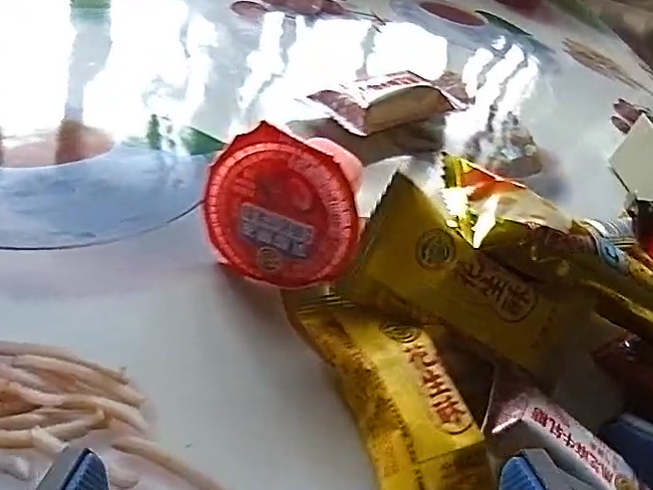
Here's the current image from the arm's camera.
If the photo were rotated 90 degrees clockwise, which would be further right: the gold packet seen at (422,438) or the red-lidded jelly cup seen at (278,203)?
The red-lidded jelly cup
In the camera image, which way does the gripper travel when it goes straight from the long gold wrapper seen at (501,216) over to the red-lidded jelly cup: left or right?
Left
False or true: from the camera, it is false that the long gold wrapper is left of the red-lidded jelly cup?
True
